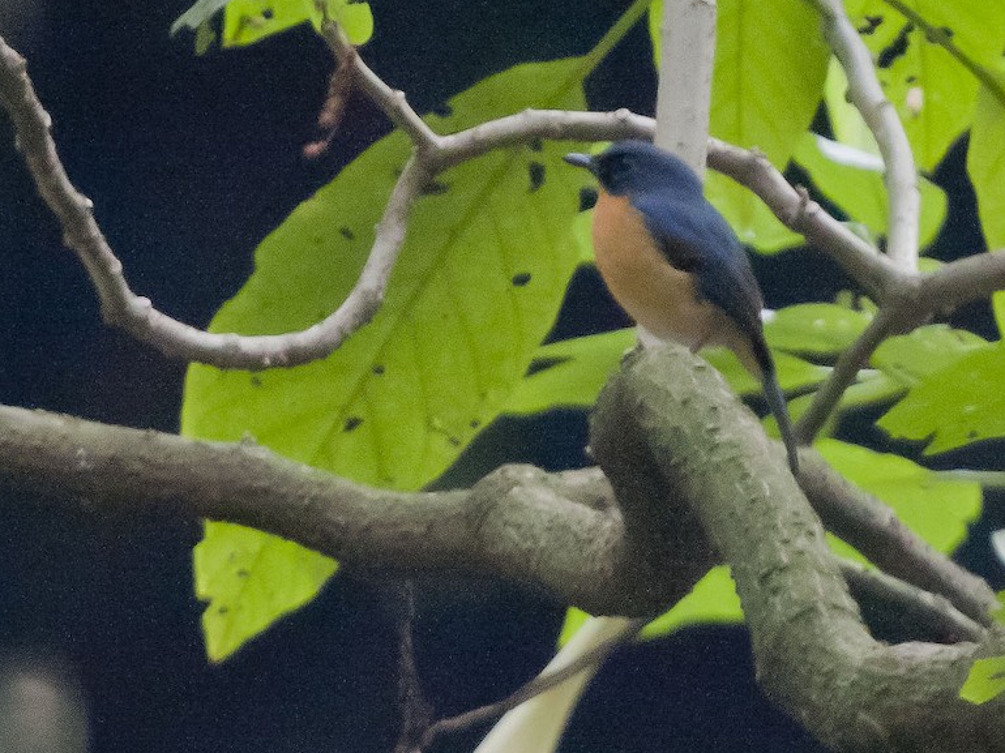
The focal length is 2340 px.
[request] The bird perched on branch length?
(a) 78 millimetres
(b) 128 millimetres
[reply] b
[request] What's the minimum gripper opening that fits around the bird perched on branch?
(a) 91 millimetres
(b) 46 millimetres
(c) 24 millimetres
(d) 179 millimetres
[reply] b
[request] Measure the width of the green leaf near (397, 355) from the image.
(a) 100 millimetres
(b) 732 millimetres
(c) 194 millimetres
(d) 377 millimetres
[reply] a
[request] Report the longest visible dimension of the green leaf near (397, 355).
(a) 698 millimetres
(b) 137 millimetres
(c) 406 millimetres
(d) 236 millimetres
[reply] d
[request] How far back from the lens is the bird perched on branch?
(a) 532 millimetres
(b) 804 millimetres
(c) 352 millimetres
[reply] b
